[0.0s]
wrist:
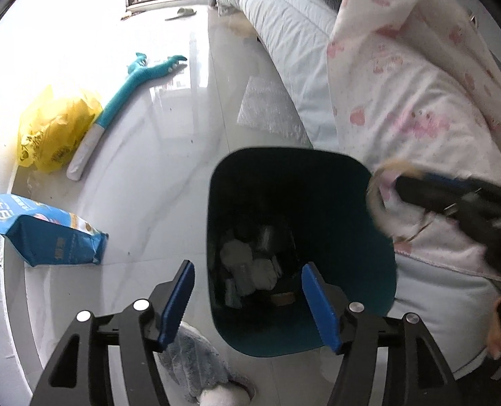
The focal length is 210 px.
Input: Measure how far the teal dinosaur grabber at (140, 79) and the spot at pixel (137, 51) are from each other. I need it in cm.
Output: 35.0 centimeters.
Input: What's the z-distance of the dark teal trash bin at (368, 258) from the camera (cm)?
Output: 25.8 centimeters.
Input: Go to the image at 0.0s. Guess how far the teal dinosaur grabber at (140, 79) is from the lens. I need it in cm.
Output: 59.8 centimeters.
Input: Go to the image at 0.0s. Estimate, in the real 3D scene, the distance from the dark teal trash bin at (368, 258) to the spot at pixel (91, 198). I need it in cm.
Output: 63.3 centimeters.
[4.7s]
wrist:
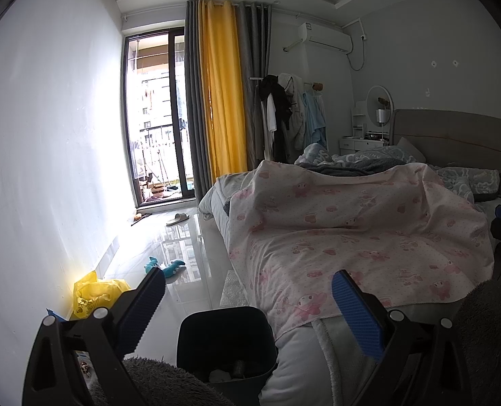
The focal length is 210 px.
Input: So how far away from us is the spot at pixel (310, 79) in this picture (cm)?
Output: 225.5 centimeters.
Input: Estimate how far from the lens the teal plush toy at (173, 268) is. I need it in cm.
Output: 111.1 centimeters.
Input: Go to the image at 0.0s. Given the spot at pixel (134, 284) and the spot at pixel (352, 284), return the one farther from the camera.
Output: The spot at pixel (134, 284).
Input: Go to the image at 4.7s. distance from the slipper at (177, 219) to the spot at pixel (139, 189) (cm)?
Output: 83.1 centimeters.
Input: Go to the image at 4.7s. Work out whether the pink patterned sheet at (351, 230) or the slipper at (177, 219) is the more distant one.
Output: The slipper.
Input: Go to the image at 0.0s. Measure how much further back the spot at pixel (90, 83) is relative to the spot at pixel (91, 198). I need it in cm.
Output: 15.8 centimeters.
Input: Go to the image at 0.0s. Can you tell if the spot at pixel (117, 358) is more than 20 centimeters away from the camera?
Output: Yes.
